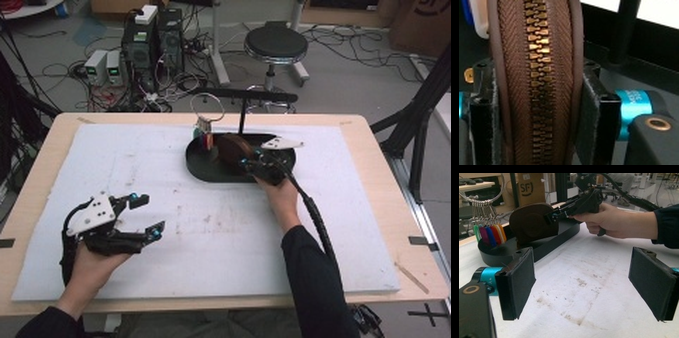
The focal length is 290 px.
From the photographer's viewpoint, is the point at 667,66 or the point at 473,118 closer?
the point at 473,118

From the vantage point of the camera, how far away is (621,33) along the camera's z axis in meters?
0.188

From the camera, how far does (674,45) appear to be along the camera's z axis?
19.0 centimetres

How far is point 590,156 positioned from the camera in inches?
3.56

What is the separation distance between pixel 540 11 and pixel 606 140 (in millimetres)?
42

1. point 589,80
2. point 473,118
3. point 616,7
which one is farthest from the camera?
point 616,7

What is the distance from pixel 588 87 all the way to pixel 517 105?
2.4 centimetres

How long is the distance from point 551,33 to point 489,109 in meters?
0.027

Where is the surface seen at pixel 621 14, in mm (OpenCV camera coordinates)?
(30, -40, 181)

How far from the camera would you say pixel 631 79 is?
7.72 inches

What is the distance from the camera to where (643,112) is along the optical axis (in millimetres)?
89

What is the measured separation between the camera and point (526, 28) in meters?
0.077

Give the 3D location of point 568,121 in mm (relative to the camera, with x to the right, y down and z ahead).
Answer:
(0, 12, 92)

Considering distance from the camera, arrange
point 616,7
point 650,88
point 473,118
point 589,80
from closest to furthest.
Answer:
point 473,118
point 589,80
point 650,88
point 616,7

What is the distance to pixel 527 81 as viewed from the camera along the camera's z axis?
3.14 inches

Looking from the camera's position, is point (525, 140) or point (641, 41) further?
point (641, 41)

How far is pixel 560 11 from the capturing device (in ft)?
0.268

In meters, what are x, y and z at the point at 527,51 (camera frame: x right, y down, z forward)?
(-0.011, -0.008, 0.077)

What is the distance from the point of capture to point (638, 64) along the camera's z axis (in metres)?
0.204

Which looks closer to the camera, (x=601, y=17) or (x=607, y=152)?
(x=607, y=152)

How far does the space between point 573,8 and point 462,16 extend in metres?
0.178

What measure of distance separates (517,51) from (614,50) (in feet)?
0.421
